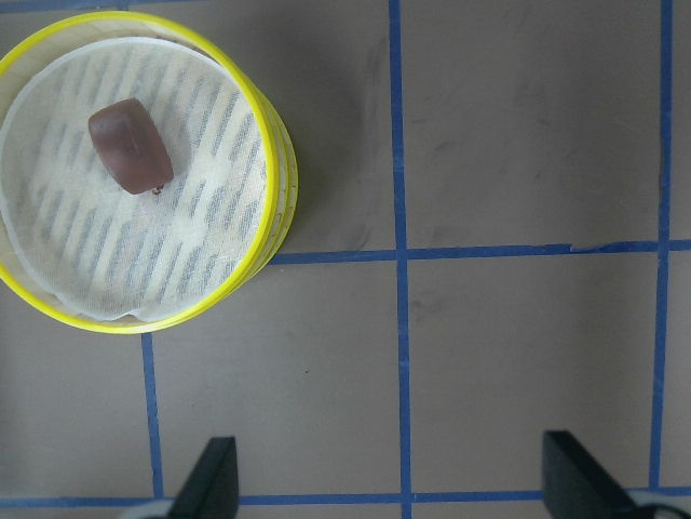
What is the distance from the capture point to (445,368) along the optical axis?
47.0 centimetres

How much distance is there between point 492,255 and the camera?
18.01 inches

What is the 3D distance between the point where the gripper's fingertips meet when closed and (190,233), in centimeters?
26.4

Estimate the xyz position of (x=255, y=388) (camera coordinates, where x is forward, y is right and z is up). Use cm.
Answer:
(47.7, -9.2, -12.7)

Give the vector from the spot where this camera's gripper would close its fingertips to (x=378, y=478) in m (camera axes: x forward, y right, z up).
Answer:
(0.324, 0.015, -0.155)

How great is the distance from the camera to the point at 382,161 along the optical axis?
45.1 centimetres

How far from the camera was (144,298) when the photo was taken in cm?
38.0

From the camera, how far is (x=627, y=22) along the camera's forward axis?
43.2 centimetres

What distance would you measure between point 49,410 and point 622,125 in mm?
600

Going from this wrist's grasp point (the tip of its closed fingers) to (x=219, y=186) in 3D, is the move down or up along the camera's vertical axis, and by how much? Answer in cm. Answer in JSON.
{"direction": "up", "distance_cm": 11.2}

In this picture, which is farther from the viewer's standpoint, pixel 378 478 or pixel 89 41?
pixel 378 478

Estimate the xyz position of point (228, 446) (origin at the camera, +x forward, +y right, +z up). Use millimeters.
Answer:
(140, -35, -53)

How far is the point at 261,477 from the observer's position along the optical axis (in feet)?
1.599

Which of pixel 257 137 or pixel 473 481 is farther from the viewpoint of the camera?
pixel 473 481

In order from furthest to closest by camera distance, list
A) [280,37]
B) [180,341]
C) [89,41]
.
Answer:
[180,341] > [280,37] > [89,41]

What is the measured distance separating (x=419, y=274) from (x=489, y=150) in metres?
0.127

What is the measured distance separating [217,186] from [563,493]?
307 mm

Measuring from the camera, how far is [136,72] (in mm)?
362

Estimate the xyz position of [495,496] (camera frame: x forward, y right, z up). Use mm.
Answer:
(482, 138, -233)

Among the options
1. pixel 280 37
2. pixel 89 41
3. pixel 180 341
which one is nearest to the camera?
pixel 89 41

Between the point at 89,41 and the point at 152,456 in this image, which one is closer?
the point at 89,41

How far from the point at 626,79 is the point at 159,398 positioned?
1.706 ft

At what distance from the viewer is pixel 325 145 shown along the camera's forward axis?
450 mm

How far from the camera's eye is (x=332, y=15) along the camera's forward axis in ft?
1.436

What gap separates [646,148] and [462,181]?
0.165 meters

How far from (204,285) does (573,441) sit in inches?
11.74

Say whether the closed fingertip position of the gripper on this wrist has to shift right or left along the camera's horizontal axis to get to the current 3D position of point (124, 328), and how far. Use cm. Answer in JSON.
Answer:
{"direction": "left", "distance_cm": 16.8}
